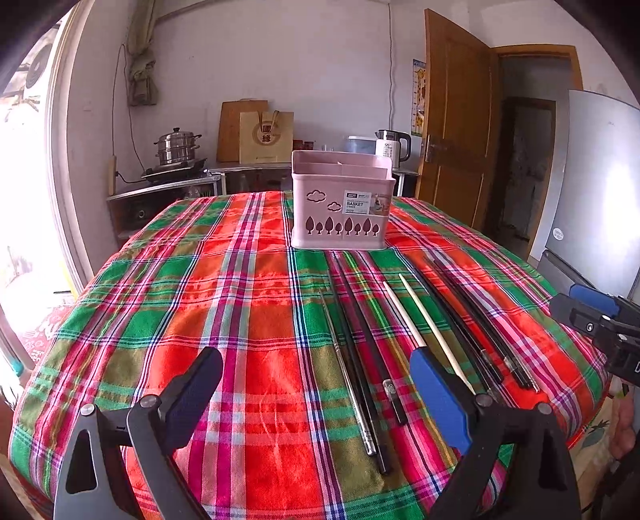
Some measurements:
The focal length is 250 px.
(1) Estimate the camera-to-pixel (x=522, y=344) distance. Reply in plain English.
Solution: That's 7.6 inches.
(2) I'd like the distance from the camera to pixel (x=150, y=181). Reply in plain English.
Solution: Roughly 41.8 inches from the viewpoint.
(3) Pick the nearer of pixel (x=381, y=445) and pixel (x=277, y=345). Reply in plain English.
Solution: That's pixel (x=381, y=445).
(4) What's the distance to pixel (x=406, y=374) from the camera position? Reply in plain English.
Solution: Pixel (x=406, y=374) sits about 7.0 inches away.
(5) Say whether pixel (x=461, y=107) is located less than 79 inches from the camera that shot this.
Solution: yes
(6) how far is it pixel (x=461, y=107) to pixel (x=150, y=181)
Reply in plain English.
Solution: Around 77.5 inches, point to point.
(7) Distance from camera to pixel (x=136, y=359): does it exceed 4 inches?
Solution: yes
